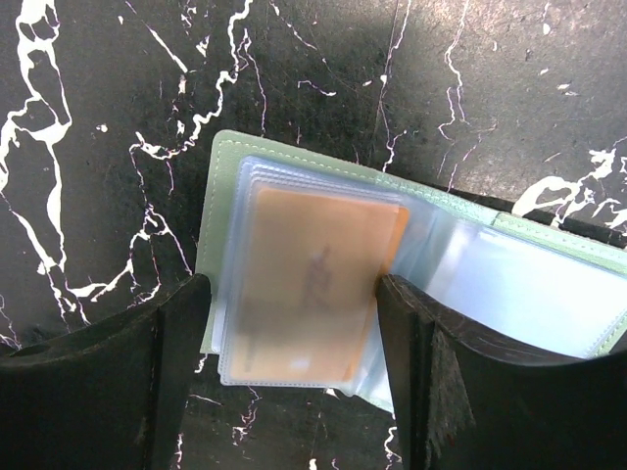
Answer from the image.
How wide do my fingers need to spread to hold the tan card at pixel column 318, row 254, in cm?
5.2
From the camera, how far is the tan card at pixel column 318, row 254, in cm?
14.5
